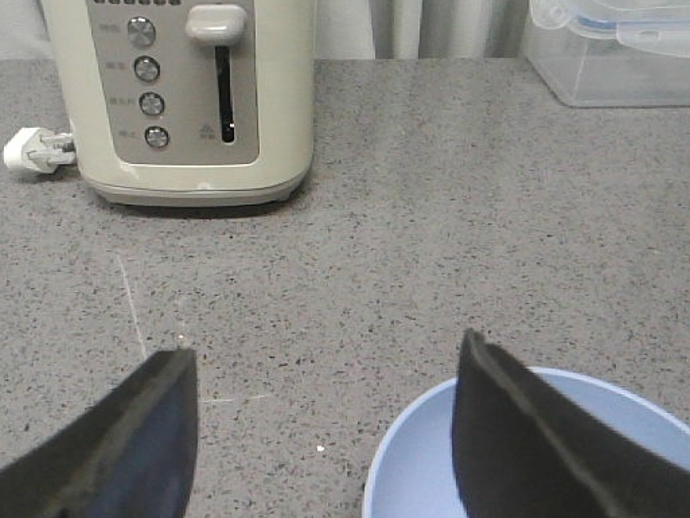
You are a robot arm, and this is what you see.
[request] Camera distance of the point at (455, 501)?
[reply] Around 10.7 in.
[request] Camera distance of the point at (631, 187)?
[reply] Around 18.5 in.
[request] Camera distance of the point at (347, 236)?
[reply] Around 16.3 in.
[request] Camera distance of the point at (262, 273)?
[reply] Around 15.1 in.
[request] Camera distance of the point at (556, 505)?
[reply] Around 3.3 in.
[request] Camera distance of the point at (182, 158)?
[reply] Around 15.1 in.
